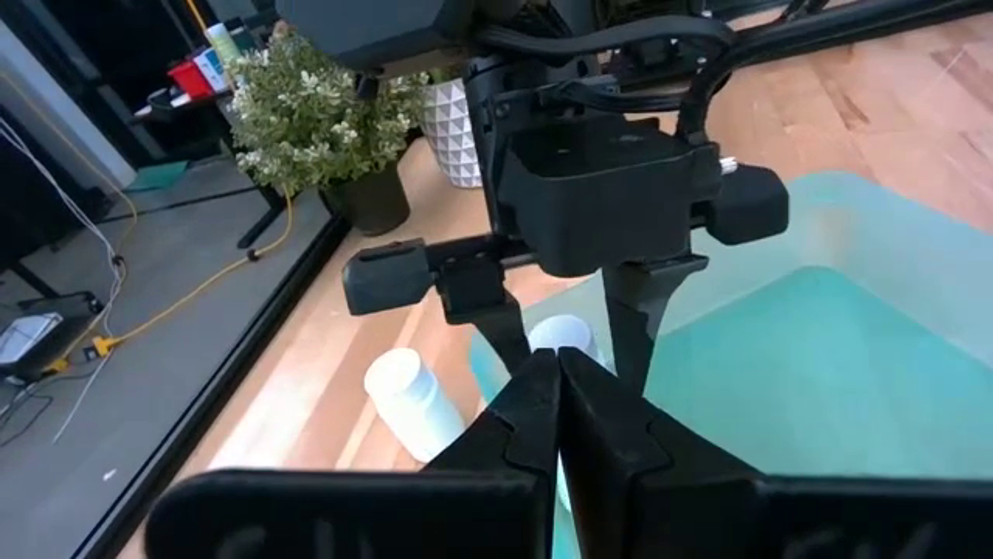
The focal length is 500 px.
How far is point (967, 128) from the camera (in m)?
0.39
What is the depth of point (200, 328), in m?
2.22
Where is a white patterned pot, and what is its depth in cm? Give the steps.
Pixel: (446, 109)
Endpoints: (439, 84), (458, 185)
Size in pixels = √((458 − 439)² + (185 − 84)²) = 103 px
Real size ≈ 11.4 cm
Distance = focal length × real size / size in pixels = 500 × 11.4 / 103 = 55.3 cm
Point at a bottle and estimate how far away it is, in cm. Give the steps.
Pixel: (415, 409)
Endpoints: (385, 423), (438, 382)
Size in pixels = √((438 − 385)² + (423 − 382)²) = 67 px
Real size ≈ 3.8 cm
Distance = focal length × real size / size in pixels = 500 × 3.8 / 67 = 28.4 cm
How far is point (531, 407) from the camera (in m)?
0.08
